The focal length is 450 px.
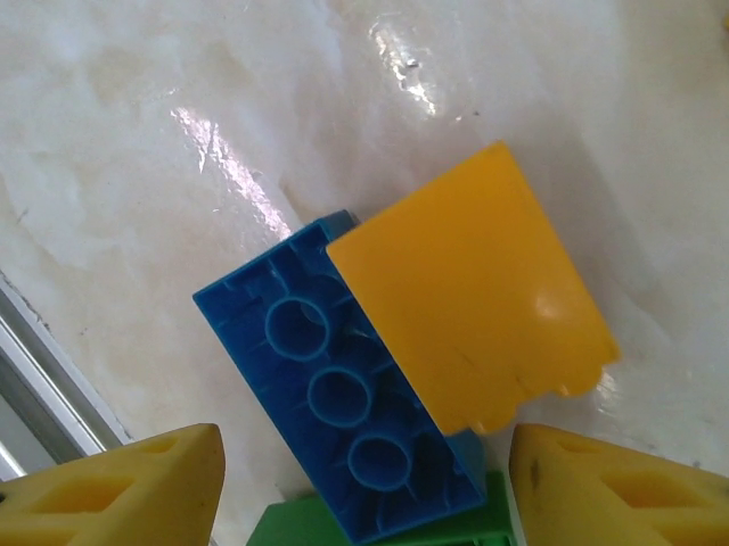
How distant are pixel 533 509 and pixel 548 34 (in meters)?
0.091

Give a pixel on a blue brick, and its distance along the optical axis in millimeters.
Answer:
[330, 398], 92 millimeters

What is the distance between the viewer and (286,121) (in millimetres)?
100

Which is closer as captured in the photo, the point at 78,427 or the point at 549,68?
the point at 549,68

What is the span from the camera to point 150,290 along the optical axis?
0.117 meters

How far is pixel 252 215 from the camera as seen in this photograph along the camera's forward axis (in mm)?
107

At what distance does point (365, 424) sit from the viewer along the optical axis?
3.57 inches

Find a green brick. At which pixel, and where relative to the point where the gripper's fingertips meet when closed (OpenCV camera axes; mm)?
(299, 524), offset (-17, 27, 19)

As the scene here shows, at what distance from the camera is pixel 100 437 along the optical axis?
0.131m

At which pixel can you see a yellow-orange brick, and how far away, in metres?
(467, 296), 0.075 metres

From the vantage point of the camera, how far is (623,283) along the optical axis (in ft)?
0.311

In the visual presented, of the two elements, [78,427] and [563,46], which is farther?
[78,427]

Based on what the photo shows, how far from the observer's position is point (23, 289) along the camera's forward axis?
125 millimetres

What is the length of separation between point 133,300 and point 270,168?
0.053m

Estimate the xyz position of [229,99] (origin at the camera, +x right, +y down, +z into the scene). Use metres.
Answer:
(-0.031, -0.040, 0.101)

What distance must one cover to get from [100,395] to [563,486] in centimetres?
12.2

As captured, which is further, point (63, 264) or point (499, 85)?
point (63, 264)

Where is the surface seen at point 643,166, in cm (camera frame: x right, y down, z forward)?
(5.6, -2.2, 8.9)

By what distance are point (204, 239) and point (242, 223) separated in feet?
0.036

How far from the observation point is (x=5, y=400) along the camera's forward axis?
0.133 metres
